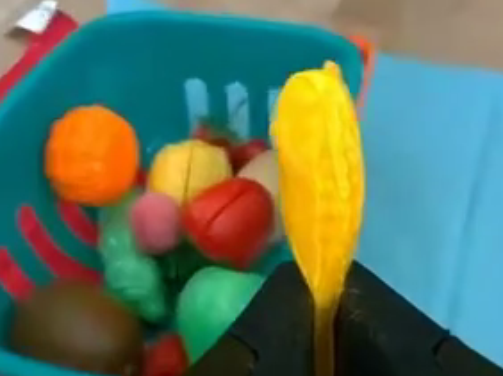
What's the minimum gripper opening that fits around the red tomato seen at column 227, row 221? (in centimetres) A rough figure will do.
My estimate is 4 cm.
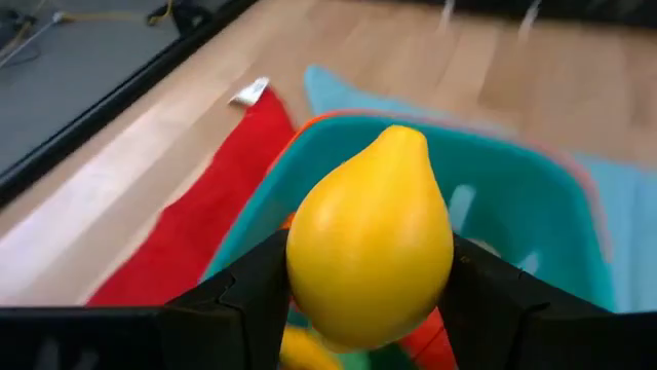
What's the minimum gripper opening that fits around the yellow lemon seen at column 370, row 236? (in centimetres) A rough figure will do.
My estimate is 4 cm.
